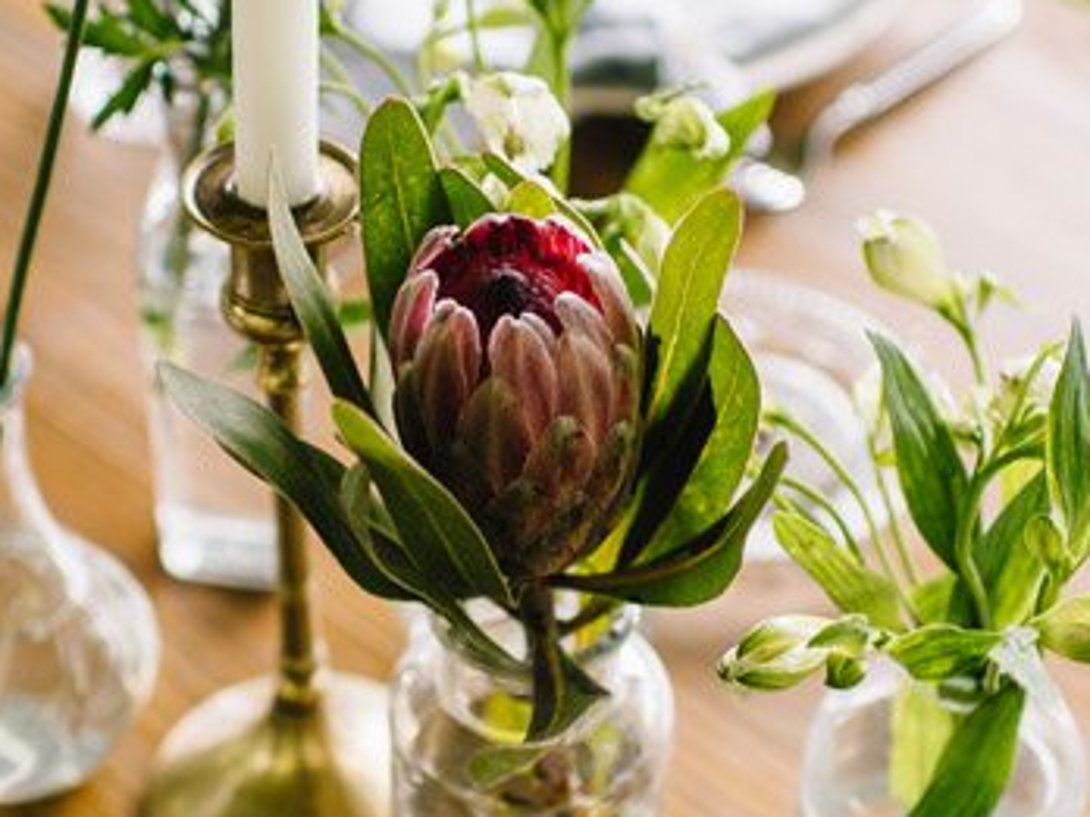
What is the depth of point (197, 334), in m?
1.022
